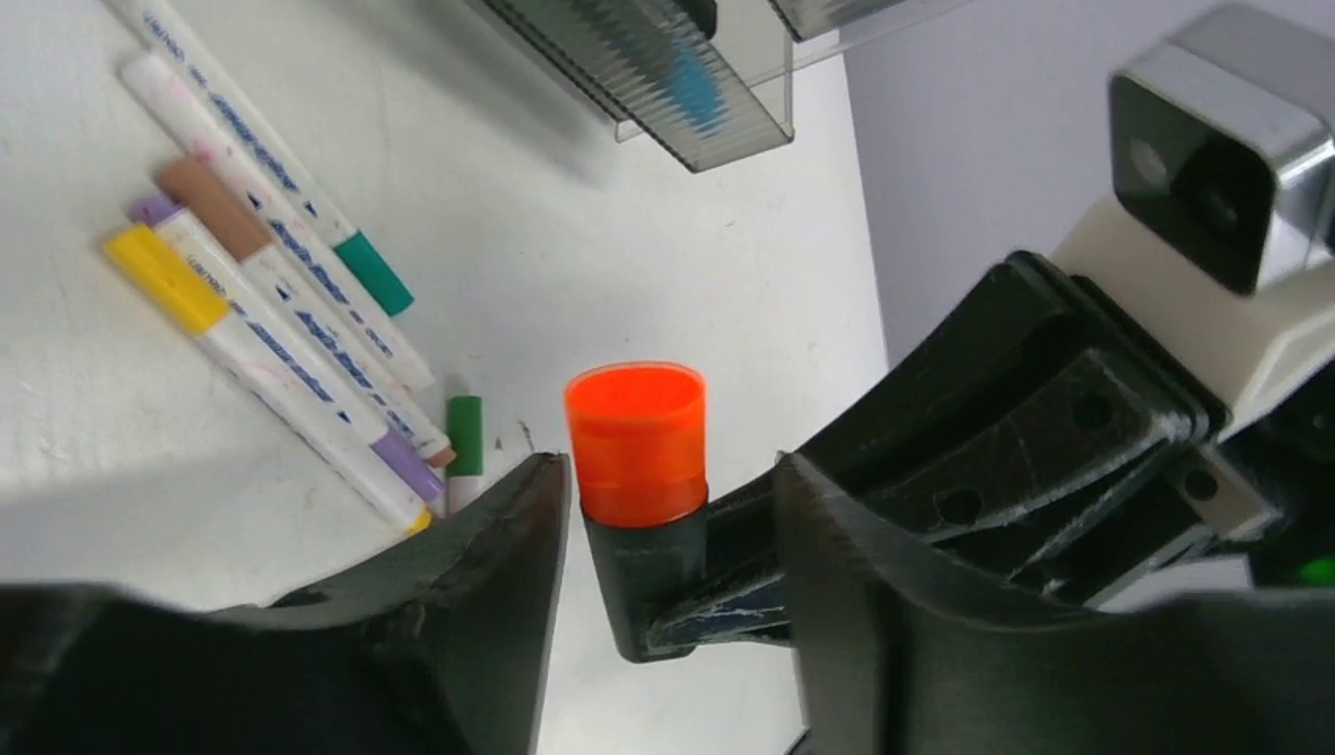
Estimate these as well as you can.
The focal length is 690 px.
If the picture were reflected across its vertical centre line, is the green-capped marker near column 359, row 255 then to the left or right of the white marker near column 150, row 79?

left

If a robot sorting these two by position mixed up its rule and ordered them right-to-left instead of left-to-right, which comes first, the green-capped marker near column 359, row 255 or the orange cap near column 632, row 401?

the orange cap

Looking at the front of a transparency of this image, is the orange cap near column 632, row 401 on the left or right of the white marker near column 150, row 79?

right

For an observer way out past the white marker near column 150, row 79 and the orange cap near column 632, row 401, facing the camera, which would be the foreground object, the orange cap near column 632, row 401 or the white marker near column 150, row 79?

the white marker

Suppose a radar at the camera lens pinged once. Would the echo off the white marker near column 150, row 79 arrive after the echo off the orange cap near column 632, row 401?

yes

